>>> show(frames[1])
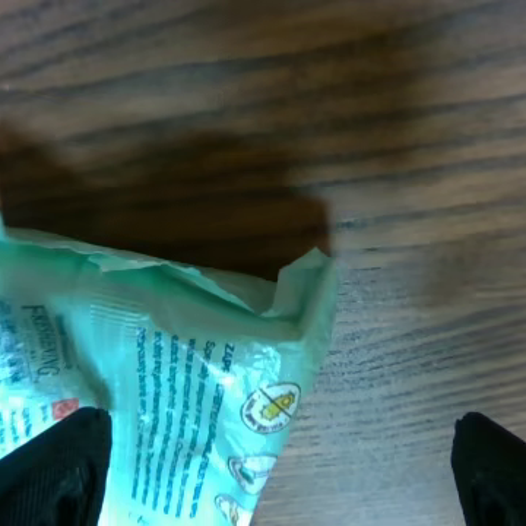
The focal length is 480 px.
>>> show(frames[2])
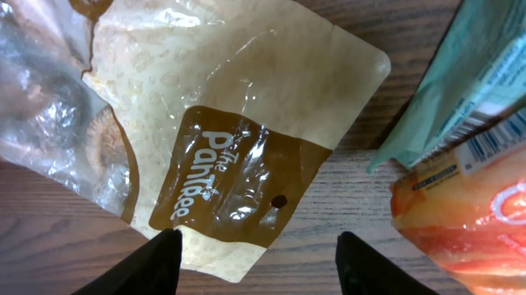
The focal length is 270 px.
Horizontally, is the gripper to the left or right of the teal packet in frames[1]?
right

